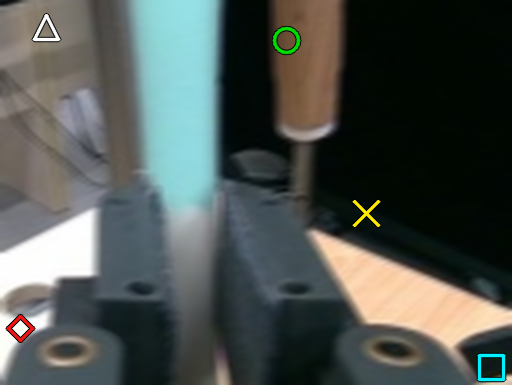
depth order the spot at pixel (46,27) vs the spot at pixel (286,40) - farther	spot at pixel (46,27)
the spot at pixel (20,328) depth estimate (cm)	54
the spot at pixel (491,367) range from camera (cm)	39
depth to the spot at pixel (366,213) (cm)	155
